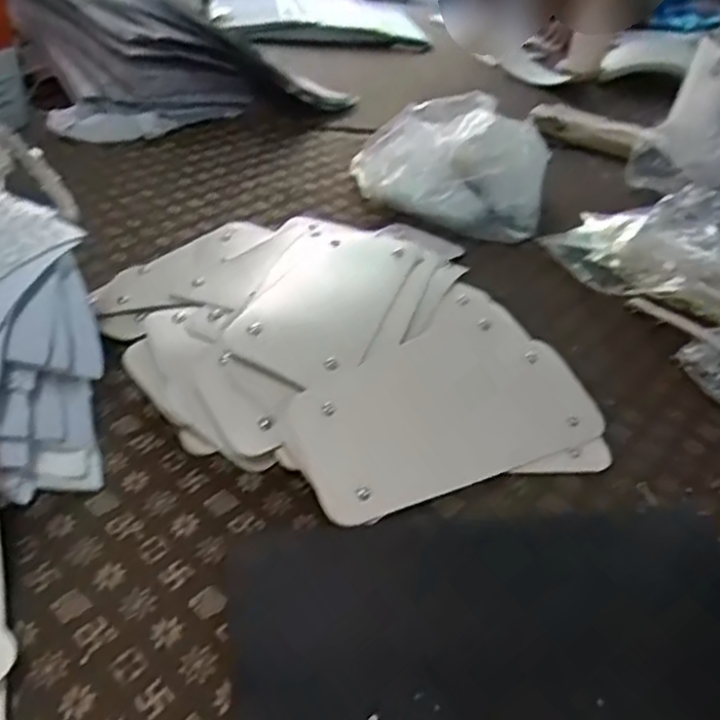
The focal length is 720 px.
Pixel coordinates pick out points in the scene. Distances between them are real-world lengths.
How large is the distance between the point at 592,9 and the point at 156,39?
0.958 m

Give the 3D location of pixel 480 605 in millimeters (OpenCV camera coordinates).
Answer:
(86, 175, 516)

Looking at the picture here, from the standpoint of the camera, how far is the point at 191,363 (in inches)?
25.10

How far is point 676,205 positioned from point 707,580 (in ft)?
1.869

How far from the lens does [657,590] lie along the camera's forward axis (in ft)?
1.791

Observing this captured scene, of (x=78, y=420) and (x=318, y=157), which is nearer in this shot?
(x=78, y=420)

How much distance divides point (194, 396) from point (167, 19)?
2.646 feet

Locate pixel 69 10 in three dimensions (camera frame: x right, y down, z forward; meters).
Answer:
(-0.460, -0.553, 1.145)

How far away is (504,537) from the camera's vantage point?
1.852 ft

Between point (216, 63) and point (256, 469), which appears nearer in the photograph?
point (256, 469)

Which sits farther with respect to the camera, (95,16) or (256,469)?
(95,16)

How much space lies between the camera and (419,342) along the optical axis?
0.699 metres

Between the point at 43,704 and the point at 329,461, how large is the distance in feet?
0.850

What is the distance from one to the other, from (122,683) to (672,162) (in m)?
1.156

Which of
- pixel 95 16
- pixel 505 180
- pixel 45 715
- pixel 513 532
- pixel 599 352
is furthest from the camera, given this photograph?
pixel 95 16

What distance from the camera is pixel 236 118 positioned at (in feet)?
4.109

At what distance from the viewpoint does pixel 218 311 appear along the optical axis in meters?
0.714

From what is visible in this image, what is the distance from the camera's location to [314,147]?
117.3 centimetres

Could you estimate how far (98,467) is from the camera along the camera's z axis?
1.950ft

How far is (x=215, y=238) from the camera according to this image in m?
0.909

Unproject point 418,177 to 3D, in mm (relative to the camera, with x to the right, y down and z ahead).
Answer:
(81, -253, 1002)

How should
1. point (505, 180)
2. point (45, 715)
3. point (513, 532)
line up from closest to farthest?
point (45, 715) < point (513, 532) < point (505, 180)

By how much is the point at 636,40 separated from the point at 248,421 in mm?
1759
